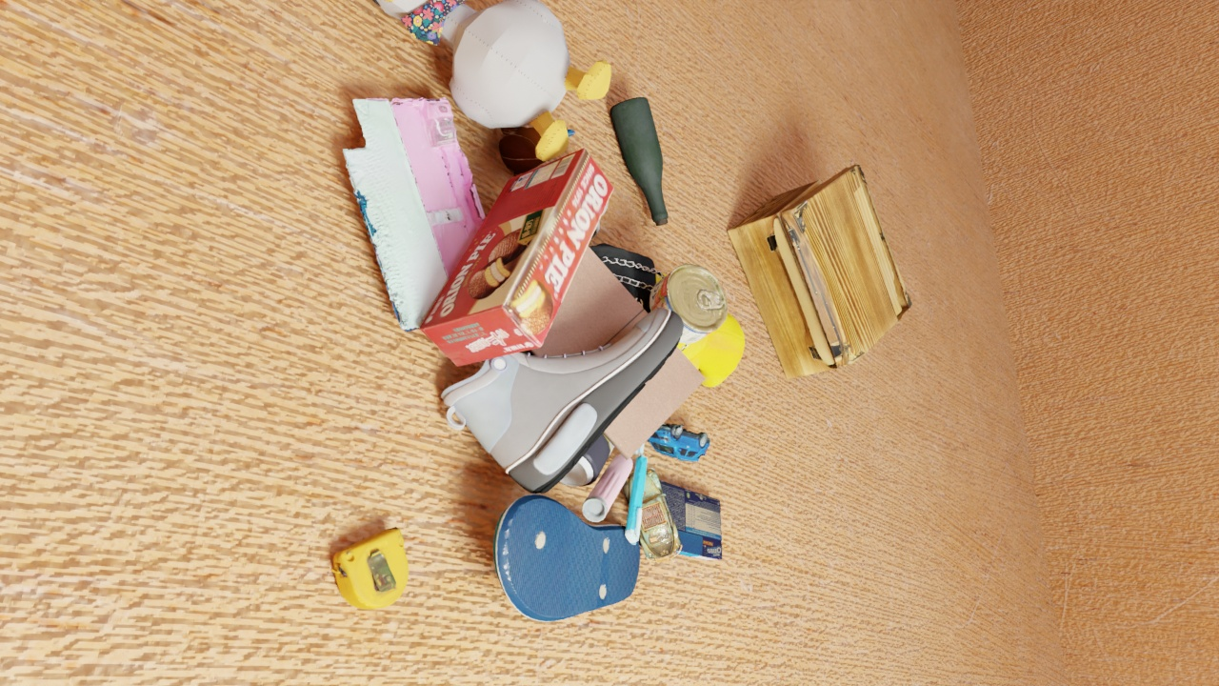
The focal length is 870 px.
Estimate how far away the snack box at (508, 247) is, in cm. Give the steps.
Edges: (585, 150), (459, 366)
Physical size across the line of sight ≈ 24.9 cm
Apparent size = √((585 − 459)² + (366 − 150)²) = 250 px
Depth = focal length × physical size / apparent size = 870 × 24.9 / 250 = 86.7 cm
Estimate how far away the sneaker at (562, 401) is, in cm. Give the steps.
Edges: (671, 311), (514, 481)
Physical size across the line of sight ≈ 23.8 cm
Apparent size = √((671 − 514)² + (481 − 311)²) = 231 px
Depth = focal length × physical size / apparent size = 870 × 23.8 / 231 = 89.6 cm
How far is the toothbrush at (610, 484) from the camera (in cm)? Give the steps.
Edges: (625, 457), (587, 521)
Physical size across the line of sight ≈ 8.5 cm
Apparent size = √((625 − 587)² + (521 − 457)²) = 74 px
Depth = focal length × physical size / apparent size = 870 × 8.5 / 74 = 99.9 cm
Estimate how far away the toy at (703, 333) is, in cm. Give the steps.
Edges: (671, 271), (735, 369)
Physical size across the line of sight ≈ 15.6 cm
Apparent size = √((735 − 671)² + (369 − 271)²) = 117 px
Depth = focal length × physical size / apparent size = 870 × 15.6 / 117 = 116.0 cm
